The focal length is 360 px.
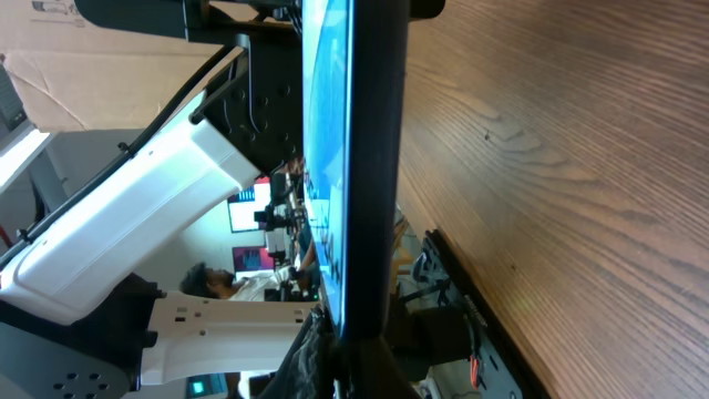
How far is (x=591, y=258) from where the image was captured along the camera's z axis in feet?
0.94

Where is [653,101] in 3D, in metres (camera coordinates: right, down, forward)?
(0.198, -0.063, 0.233)

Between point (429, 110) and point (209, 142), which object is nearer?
point (209, 142)

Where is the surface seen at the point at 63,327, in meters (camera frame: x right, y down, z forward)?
(-0.205, 0.092, 0.253)

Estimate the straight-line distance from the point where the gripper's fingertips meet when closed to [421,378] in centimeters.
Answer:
31.2

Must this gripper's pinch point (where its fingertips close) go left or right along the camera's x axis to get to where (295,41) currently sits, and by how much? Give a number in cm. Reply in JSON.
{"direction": "left", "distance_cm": 3.0}

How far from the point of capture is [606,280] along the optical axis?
0.897 feet

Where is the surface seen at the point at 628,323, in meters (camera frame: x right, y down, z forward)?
(0.202, 0.091, 0.259)

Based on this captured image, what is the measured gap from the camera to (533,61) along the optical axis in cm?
33.2

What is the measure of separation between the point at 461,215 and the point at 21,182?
4105mm

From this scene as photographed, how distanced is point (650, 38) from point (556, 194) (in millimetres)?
132

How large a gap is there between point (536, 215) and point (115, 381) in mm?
384

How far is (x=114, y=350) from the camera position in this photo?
27.0 centimetres

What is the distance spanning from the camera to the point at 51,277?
23.9 cm

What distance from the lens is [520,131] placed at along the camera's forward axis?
35.6cm

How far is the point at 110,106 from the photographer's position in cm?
70.2

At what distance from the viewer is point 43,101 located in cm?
67.6

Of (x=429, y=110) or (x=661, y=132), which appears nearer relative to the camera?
(x=661, y=132)

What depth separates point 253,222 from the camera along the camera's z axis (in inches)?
126.76

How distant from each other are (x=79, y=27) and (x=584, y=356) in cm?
87.3

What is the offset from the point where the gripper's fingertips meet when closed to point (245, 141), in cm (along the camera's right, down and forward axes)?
(-6.4, -6.9, 12.3)

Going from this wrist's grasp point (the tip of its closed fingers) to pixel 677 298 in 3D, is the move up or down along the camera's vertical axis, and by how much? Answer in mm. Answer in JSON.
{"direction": "down", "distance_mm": 29}

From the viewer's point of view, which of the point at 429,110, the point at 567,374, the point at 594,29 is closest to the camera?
the point at 594,29

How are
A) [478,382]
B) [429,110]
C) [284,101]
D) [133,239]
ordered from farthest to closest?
[429,110], [478,382], [133,239], [284,101]

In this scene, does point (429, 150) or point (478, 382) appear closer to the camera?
point (478, 382)

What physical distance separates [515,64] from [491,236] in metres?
0.18
